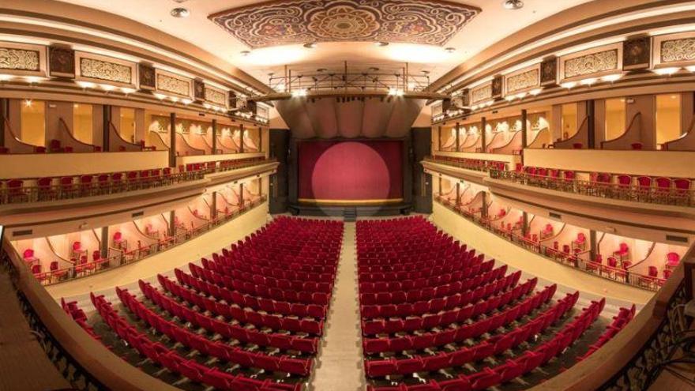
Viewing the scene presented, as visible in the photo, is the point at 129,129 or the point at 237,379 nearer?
the point at 237,379

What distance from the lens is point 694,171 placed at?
8.69m

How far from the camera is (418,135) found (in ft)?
92.0

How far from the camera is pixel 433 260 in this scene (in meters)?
13.0

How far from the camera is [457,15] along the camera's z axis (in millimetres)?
11016

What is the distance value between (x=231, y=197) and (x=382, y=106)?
11.1 metres

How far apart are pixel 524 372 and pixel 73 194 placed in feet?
37.8

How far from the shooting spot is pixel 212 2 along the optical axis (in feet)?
32.7

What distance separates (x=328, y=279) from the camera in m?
10.9

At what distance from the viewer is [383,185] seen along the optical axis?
27625 millimetres

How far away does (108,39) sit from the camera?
11320 millimetres

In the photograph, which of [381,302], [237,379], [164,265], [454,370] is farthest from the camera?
[164,265]

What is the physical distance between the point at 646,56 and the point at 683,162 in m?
3.24

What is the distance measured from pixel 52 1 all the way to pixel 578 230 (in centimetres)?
1789

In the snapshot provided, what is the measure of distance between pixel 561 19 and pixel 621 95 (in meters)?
2.99

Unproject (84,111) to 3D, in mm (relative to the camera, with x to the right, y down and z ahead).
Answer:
(-11728, -3739, 16109)

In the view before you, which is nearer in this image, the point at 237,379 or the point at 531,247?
the point at 237,379

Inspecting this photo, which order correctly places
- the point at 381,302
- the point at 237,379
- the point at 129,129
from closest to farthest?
1. the point at 237,379
2. the point at 381,302
3. the point at 129,129

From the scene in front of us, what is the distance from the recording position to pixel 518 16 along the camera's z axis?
11359 millimetres

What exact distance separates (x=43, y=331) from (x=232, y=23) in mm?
10800

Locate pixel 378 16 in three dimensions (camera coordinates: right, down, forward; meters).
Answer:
(0.96, -5.50, 11.06)

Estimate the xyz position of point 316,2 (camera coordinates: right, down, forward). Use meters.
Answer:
(-0.88, -5.45, 10.20)

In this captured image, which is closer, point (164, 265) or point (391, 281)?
point (391, 281)
